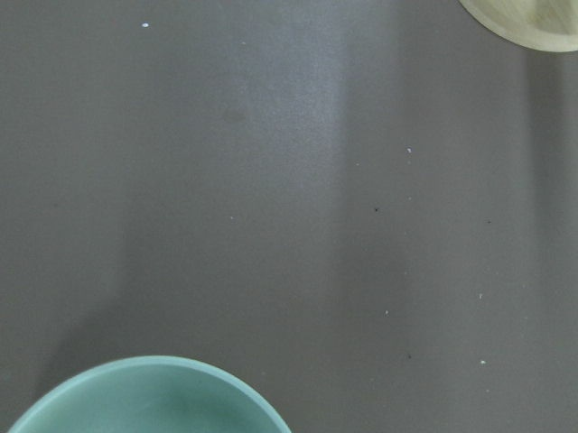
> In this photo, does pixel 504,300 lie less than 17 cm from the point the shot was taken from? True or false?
False.
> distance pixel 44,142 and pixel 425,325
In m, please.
Approximately 0.240 m.
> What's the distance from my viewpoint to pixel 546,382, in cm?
Approximately 23.3 cm.
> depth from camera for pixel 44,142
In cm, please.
Approximately 23.8 cm.
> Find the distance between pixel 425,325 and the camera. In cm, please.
Approximately 23.4 cm.
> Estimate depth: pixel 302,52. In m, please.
Approximately 0.260 m.
